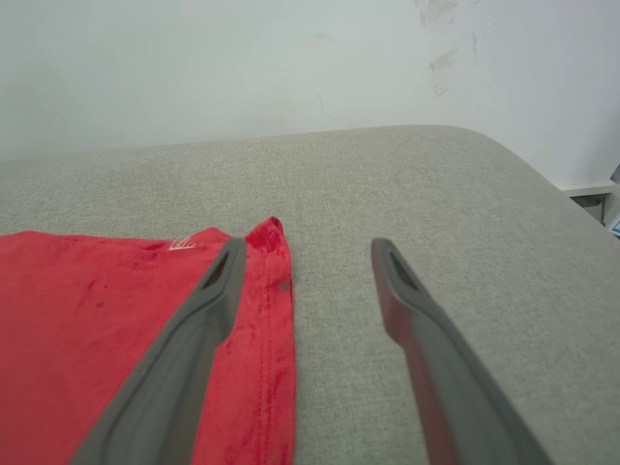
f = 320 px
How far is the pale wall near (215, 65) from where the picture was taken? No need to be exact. 47 centimetres
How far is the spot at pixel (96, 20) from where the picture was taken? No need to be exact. 42 centimetres
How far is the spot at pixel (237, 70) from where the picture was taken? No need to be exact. 48 centimetres
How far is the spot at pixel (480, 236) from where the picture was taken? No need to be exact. 23 centimetres
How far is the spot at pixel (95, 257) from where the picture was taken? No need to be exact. 20 centimetres
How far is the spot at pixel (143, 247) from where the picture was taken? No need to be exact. 21 centimetres
